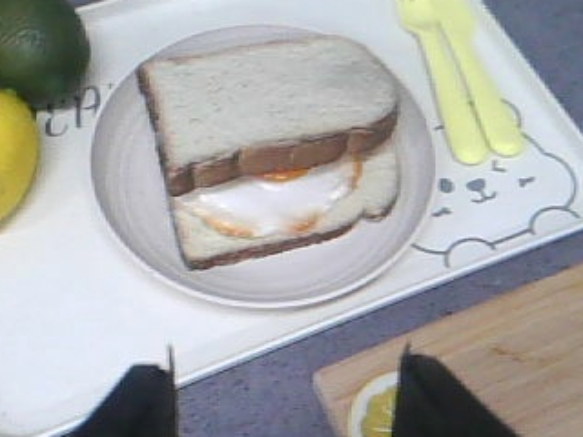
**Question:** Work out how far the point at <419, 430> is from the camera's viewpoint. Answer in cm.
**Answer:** 10.3 centimetres.

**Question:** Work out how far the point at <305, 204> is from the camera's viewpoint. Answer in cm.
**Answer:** 48.8 centimetres.

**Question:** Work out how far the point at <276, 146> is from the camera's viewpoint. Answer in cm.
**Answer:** 46.5 centimetres.

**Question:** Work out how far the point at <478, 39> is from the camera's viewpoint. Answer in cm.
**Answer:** 59.4 centimetres.

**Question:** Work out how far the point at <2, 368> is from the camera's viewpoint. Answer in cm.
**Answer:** 45.0 centimetres.

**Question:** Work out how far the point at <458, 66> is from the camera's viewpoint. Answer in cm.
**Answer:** 57.6 centimetres.

